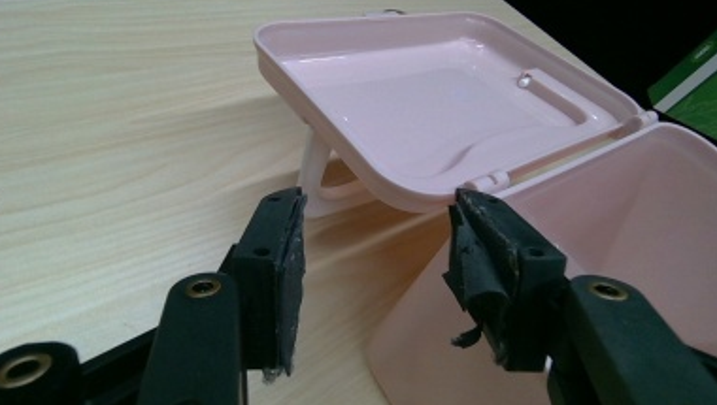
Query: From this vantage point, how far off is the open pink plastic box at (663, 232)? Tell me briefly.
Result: The distance from the camera to the open pink plastic box at (663, 232) is 281 millimetres.
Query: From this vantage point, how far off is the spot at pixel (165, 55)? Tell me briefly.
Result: The distance from the camera to the spot at pixel (165, 55) is 354 millimetres.
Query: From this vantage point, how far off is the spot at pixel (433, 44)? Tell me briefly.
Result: The distance from the camera to the spot at pixel (433, 44) is 326 millimetres.
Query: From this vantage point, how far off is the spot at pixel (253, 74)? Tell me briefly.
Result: The distance from the camera to the spot at pixel (253, 74) is 372 millimetres.
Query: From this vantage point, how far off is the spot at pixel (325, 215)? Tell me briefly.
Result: The distance from the camera to the spot at pixel (325, 215) is 295 millimetres.
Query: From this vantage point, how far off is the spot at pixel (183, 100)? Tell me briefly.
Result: The distance from the camera to the spot at pixel (183, 100) is 326 millimetres.
